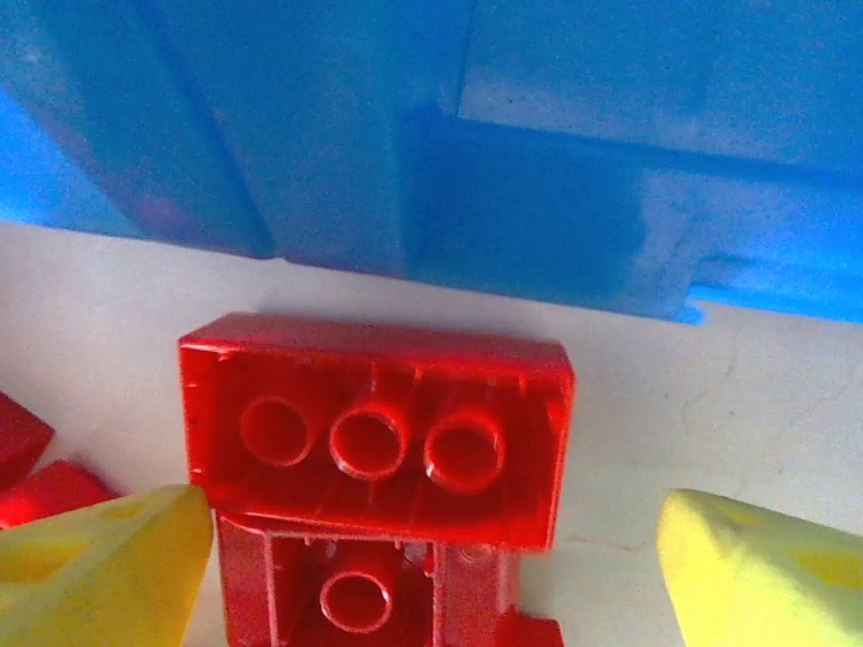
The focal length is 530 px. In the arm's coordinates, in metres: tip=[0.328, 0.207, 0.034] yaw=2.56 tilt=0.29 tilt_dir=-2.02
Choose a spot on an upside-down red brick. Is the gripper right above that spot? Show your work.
Upside-down red brick: pixel (379, 432)
Where the gripper would land: (436, 512)
Offset right in the image ≈ -0.010 m
Offset up in the image ≈ 0.015 m
Image right, in the arm's axes = (cos(yaw), sin(yaw)) = (cos(2.56), sin(2.56)) = (-0.836, 0.549)
Image up, in the arm's axes = (-sin(yaw), cos(yaw)) = (-0.549, -0.836)
Move = offset right * image right + offset up * image up = -0.010 * (-0.836, 0.549) + 0.015 * (-0.549, -0.836) = (0.000, -0.018) m
New position = tip + move = (0.328, 0.207) + (0.000, -0.018) = (0.328, 0.189) m
Distance to move = sqrt(0.000^2 + (-0.018)^2) = 0.018 m
Lined up (within 0.02 m)? 0.018 < 0.02, so yes
